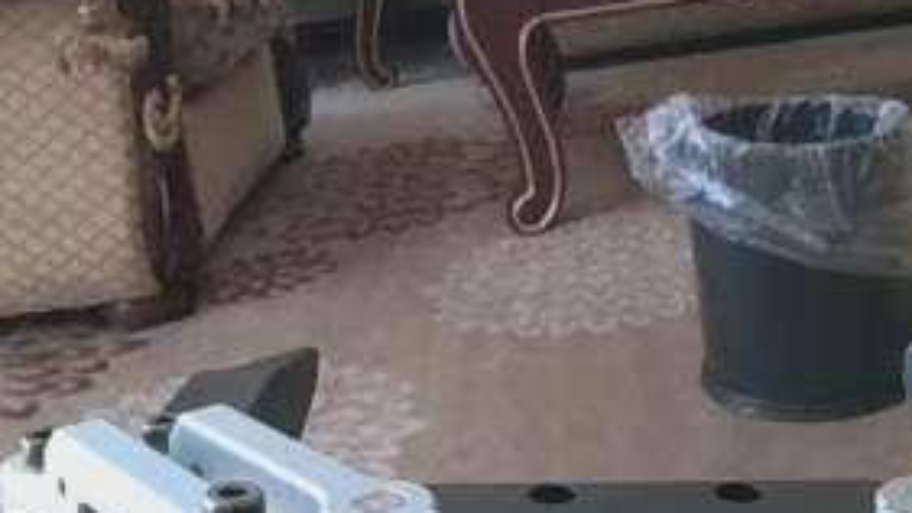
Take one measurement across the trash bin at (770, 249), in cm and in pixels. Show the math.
True span ≈ 33.2 cm
Endpoints: (770, 102), (770, 417)
Span in the image = 417 − 102 = 315 px
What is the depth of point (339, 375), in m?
1.466
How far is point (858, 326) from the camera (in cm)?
119.1
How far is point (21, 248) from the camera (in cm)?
164.5
